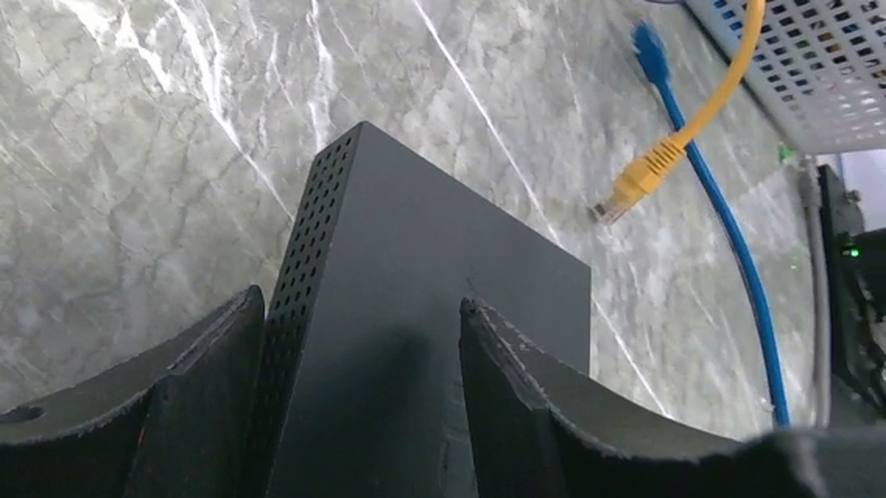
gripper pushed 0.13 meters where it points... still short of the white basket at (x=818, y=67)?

Yes

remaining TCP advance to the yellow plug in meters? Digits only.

0.097

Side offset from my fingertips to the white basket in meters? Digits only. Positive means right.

0.295

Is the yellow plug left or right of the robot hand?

right

